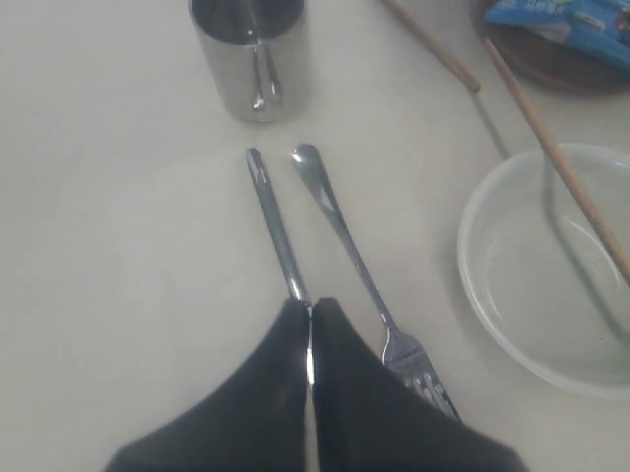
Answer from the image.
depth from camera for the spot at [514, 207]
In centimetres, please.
28.8

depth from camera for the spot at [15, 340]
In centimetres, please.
28.9

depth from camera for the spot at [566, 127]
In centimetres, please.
33.6

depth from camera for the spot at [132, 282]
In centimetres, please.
30.1

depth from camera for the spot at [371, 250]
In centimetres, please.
30.4

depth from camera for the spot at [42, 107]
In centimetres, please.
35.7

